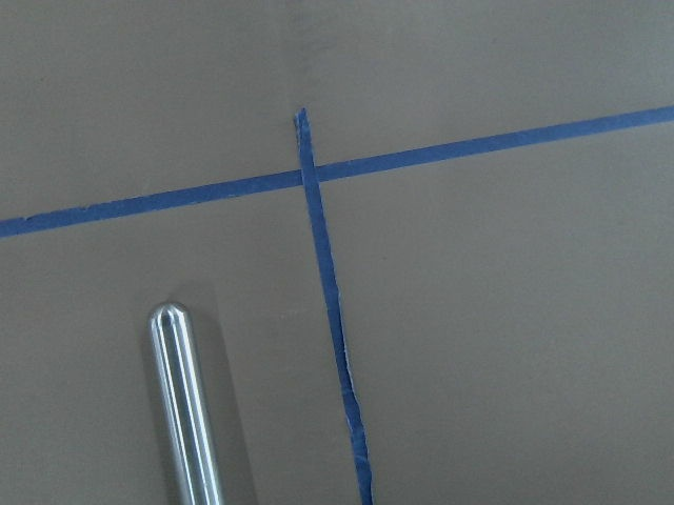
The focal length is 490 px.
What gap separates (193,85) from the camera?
0.969 ft

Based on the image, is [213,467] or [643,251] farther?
[643,251]

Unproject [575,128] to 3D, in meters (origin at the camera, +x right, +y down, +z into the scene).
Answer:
(0.159, -0.084, 0.326)

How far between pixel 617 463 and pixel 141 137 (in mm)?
375

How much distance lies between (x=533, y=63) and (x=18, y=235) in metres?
0.337

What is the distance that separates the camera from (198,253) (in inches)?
11.70

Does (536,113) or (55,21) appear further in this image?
(536,113)

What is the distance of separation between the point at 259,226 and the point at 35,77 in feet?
0.510

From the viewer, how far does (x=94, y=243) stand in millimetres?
290

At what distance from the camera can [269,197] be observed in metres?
0.302

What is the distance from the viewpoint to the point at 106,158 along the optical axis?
0.290m

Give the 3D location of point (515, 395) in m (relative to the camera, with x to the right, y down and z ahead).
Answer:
(0.117, 0.092, 0.322)

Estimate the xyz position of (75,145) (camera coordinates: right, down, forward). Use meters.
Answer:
(-0.154, -0.065, 0.288)

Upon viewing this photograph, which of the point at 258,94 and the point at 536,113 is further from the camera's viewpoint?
the point at 536,113

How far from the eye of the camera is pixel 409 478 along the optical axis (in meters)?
0.313

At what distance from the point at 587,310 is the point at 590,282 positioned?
0.063 ft

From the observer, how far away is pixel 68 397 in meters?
0.289

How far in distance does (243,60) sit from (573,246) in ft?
0.802

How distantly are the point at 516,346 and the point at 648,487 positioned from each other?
0.456 feet

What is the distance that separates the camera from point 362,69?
1.009 ft

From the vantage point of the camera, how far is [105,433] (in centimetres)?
29.2
